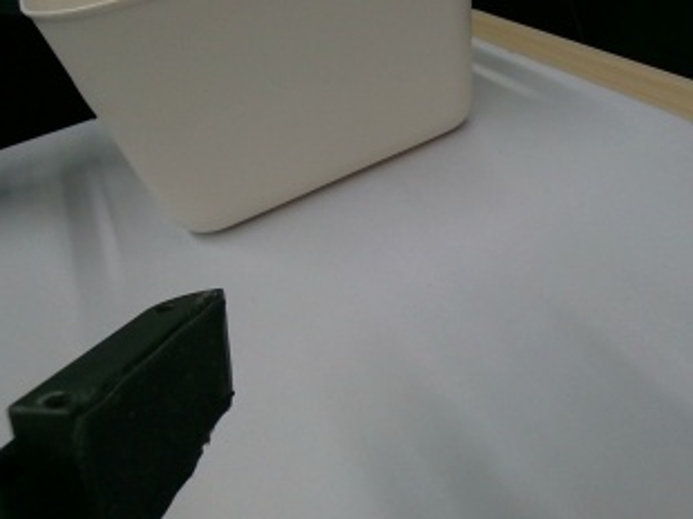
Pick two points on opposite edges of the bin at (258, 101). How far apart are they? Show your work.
Physical size ≈ 24.0 cm
Opposite edges: (99, 116), (466, 116)
Size in the image = 466 - 99 = 367 px
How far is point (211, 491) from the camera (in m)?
0.21
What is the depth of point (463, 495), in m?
0.19
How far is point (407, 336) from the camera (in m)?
0.25
